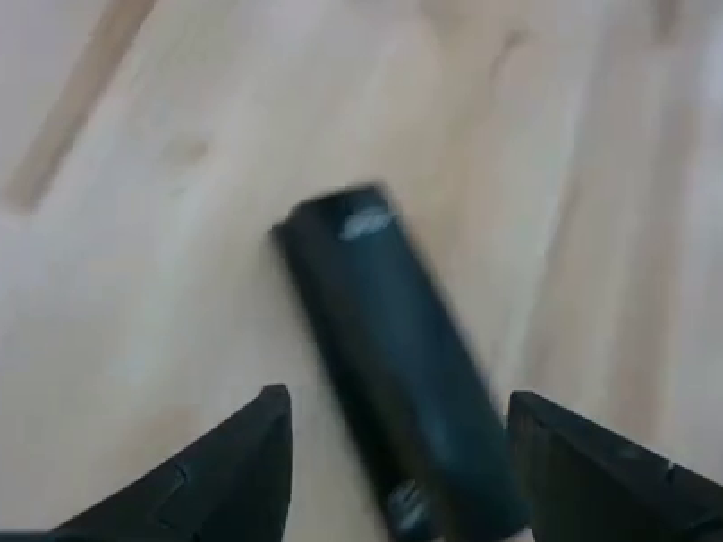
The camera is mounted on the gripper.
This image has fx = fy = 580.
The axial distance from the jaws to the stapler is 0.043 meters.
